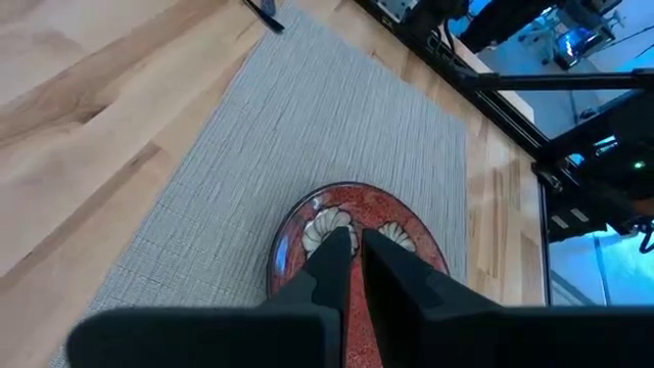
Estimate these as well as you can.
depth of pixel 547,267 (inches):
21
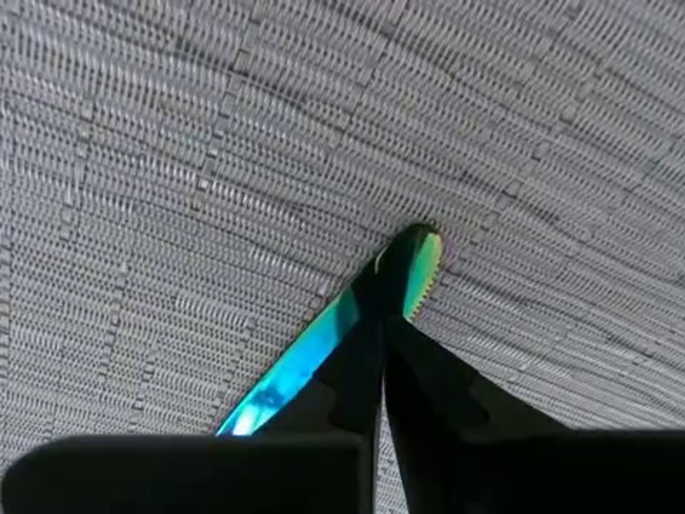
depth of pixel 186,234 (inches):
4
